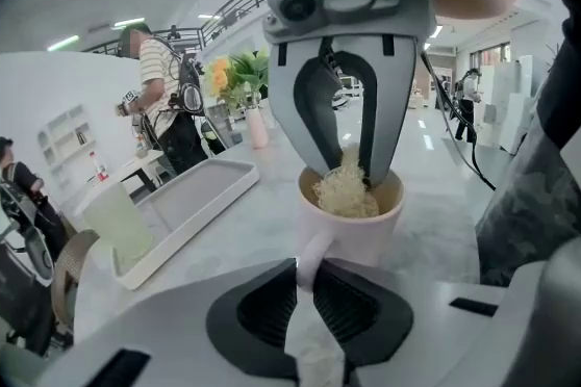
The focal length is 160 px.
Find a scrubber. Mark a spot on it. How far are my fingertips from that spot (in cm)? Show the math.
Where the fingertips would meet: at (312, 254), depth ≈ 11.0 cm
Scrubber: at (344, 191), depth ≈ 9.1 cm
Ahead = object depth - fingertip depth = 9.1 - 11.0 = -1.9 cm
Right of the fingertips ≈ 1.7 cm
Down from the fingertips ≈ -4.8 cm
Straight-line distance = √(ahead² + right² + down²) = √((-1.9)² + 1.7² + (-4.8)²) = 5.4 cm
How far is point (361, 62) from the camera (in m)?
0.073
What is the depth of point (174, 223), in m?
0.224
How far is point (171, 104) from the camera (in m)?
0.738
